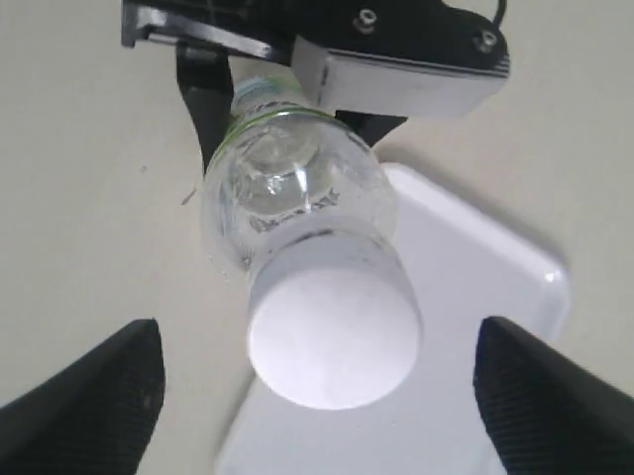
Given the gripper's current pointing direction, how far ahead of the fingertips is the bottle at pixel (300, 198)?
~0.044 meters

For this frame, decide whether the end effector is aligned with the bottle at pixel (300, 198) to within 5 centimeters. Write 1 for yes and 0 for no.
1

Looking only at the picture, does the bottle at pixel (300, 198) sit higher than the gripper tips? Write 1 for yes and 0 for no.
1

